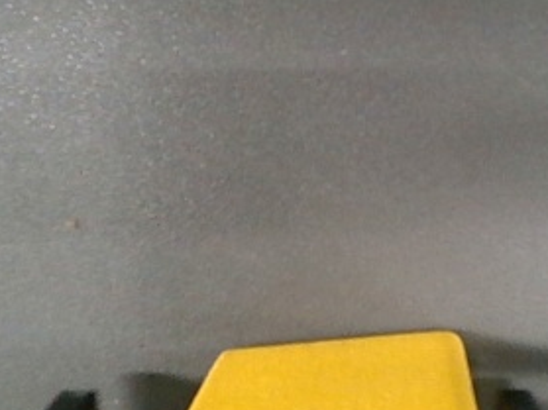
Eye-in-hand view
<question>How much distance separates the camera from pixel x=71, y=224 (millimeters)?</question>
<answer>Approximately 158 mm.</answer>
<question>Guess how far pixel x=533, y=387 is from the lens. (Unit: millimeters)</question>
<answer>It's roughly 151 mm from the lens.</answer>
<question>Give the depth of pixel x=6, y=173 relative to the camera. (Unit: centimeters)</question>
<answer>I'd estimate 16 cm.</answer>
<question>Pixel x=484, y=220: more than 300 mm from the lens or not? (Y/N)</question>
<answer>N.</answer>
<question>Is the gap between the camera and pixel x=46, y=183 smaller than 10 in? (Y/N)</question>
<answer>Y.</answer>
